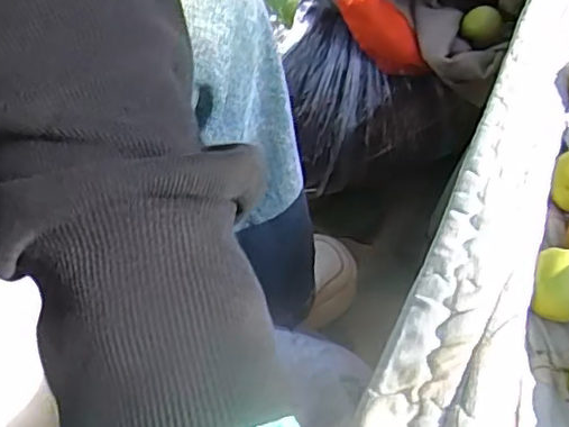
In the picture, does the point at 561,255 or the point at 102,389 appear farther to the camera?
the point at 561,255

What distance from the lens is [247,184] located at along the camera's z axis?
20.8cm

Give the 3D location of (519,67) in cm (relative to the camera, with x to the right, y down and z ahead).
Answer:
(13.7, -8.5, 40.4)

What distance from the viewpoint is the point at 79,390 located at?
7.47 inches

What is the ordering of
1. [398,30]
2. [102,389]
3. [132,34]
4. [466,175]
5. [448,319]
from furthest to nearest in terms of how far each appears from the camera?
[398,30] > [466,175] > [448,319] > [132,34] > [102,389]

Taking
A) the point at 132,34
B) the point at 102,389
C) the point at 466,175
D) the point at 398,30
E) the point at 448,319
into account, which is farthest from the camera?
the point at 398,30

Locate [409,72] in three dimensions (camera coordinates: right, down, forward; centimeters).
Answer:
(11.2, -12.6, 61.7)

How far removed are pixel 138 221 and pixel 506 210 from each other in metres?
0.236

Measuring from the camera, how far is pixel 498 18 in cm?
59.9

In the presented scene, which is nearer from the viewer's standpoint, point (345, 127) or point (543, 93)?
point (543, 93)

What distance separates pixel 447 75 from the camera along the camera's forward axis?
0.576 m

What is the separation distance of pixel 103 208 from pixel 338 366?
0.302m

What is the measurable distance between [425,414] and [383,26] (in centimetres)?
36.3

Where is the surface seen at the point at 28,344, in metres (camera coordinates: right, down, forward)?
(-0.190, 0.097, 0.502)

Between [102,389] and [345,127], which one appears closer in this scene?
[102,389]

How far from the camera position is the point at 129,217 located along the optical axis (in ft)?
0.619

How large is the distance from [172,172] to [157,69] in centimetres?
4.5

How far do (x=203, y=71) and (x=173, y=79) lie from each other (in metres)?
0.074

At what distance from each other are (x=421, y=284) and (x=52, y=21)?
0.741ft

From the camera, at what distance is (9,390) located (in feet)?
1.627

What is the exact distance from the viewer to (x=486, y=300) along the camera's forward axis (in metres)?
0.337

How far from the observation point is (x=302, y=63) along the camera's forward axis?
60.6cm

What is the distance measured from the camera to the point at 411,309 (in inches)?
13.68
